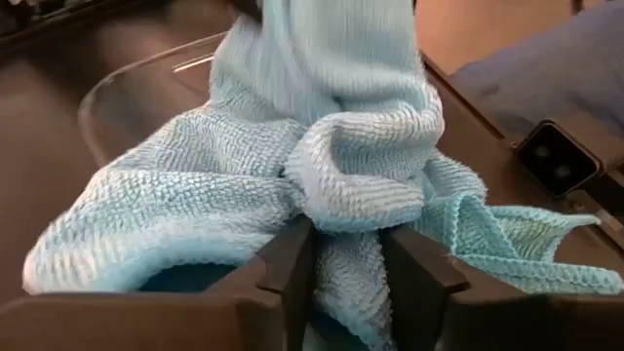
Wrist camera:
What depth would a depth sensor at the camera report for the point at (x=37, y=194)?
Answer: The distance between the lens and the point at (x=37, y=194) is 26.9 centimetres.
closer to camera: the point at (x=459, y=77) or the point at (x=430, y=222)?
Answer: Of the point at (x=459, y=77) and the point at (x=430, y=222), the one in front from the camera's view is the point at (x=430, y=222).
From the camera's point of view, is the point at (x=467, y=232) more than 8 centimetres away?
Answer: Yes
Compute the depth of the point at (x=473, y=230) in camera coordinates.
Answer: The camera sees the point at (x=473, y=230) at a depth of 10.2 centimetres.
